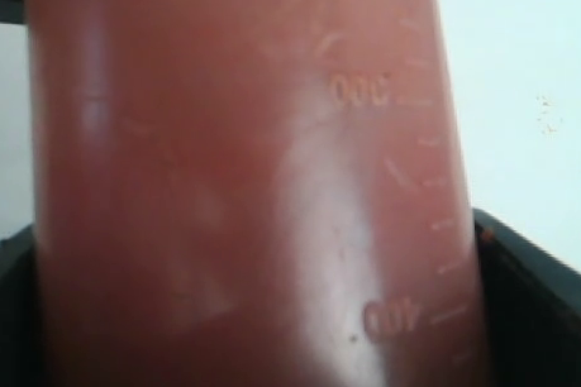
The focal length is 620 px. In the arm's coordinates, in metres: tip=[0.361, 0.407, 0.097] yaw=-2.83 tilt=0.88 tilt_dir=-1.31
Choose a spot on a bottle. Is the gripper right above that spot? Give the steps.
Bottle: pixel (241, 154)
Going straight down, the gripper lands at: (258, 277)
Gap right in the image ~ -0.007 m
Gap up in the image ~ 0.000 m
Image right, in the arm's axes = (cos(yaw), sin(yaw)) = (cos(-2.83), sin(-2.83)) = (-0.952, -0.307)
Image up, in the arm's axes = (-sin(yaw), cos(yaw)) = (0.307, -0.952)
Move = gap right * image right + gap up * image up = -0.007 * (-0.952, -0.307) + 0.000 * (0.307, -0.952) = (0.007, 0.002) m
Goal = tip + move = (0.361, 0.407) + (0.007, 0.002) = (0.368, 0.409) m
Distance to move = sqrt(0.007**2 + 0.002**2) = 0.007 m
Lined up (within 0.02 m)? 0.007 < 0.02, so yes
